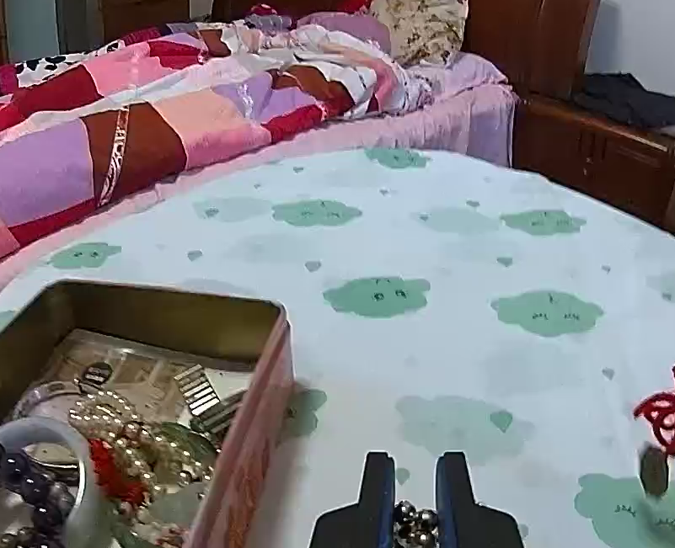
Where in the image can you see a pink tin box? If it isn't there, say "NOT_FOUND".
(245, 479)
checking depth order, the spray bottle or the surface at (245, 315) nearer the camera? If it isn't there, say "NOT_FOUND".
NOT_FOUND
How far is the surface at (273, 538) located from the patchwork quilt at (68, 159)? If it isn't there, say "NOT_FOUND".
793 millimeters
